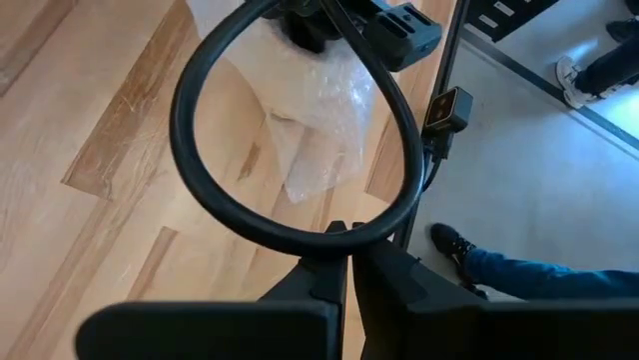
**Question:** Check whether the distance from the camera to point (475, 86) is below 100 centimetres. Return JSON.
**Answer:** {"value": false}

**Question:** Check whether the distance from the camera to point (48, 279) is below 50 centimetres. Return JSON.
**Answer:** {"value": true}

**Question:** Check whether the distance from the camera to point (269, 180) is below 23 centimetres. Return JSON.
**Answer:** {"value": false}

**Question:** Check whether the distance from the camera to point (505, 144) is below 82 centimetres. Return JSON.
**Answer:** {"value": false}

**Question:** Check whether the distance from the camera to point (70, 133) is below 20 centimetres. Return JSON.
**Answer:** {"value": false}

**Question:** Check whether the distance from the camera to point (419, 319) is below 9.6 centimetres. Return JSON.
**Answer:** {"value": true}

